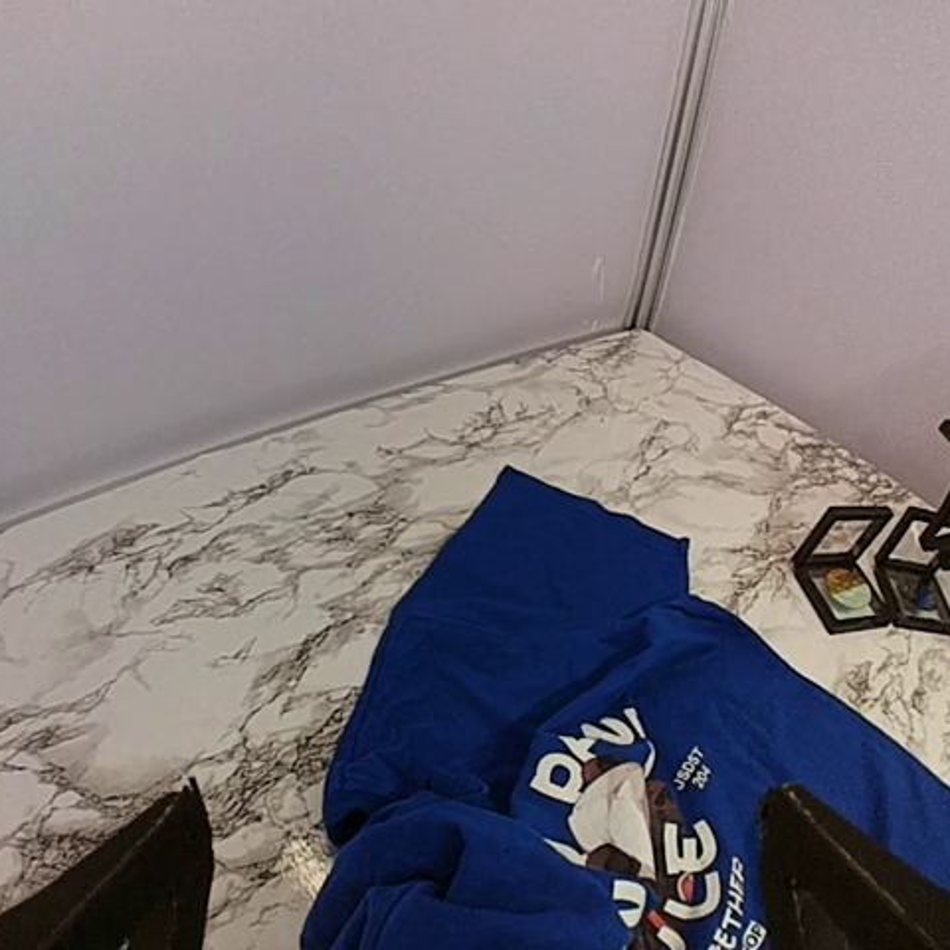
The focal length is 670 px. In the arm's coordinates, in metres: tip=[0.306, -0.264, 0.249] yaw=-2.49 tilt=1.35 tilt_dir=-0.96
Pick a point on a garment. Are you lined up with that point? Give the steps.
Garment: pixel (608, 713)
Where the gripper would land if lowered vertically: below the image
Error right in the image ~ 0.105 m
Error up in the image ~ 0.175 m
Image right, in the arm's axes = (cos(yaw), sin(yaw)) = (cos(-2.49), sin(-2.49)) = (-0.795, -0.606)
Image up, in the arm's axes = (-sin(yaw), cos(yaw)) = (0.606, -0.795)
Move = error right * image right + error up * image up = 0.105 * (-0.795, -0.606) + 0.175 * (0.606, -0.795) = (0.023, -0.203) m
Goal = tip + move = (0.306, -0.264) + (0.023, -0.203) = (0.329, -0.467) m
Distance to move = sqrt(0.023**2 + (-0.203)**2) = 0.204 m
Lined up (within 0.02 m)? 0.204 >= 0.02, so no
